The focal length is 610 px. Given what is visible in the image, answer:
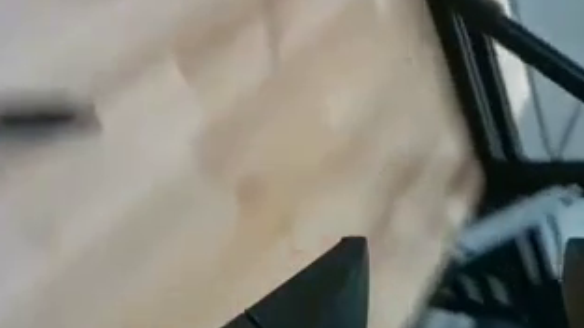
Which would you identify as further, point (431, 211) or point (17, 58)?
point (431, 211)

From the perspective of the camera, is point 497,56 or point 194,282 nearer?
point 194,282

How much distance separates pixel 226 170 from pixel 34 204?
0.365ft

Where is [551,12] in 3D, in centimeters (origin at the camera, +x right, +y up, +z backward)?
(127.4, 75.4, -279.3)

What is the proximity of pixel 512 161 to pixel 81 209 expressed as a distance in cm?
46.2

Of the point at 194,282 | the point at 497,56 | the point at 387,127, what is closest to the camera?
the point at 194,282

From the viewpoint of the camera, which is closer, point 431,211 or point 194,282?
point 194,282

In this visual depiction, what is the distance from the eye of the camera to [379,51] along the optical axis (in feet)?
1.625

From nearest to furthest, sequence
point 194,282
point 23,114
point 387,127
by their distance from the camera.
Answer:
point 23,114 < point 194,282 < point 387,127

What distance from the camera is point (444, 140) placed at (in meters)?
0.578

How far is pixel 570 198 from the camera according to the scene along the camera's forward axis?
1.911ft

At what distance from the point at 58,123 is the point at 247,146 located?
4.65 inches

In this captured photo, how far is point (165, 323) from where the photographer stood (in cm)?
34.8

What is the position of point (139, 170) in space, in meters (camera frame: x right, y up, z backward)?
(-0.077, -0.003, -0.336)

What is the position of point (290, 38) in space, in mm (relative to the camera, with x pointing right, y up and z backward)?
(1, 85, -417)

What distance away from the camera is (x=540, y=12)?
266.6 cm

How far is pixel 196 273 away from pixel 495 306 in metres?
0.494

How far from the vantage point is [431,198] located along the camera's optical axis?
0.560 meters

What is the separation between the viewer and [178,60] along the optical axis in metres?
0.353

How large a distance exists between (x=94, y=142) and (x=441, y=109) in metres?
0.350

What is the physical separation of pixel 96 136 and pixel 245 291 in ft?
0.443

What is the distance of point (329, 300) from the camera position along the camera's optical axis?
0.078 meters

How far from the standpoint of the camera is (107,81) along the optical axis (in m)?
0.322
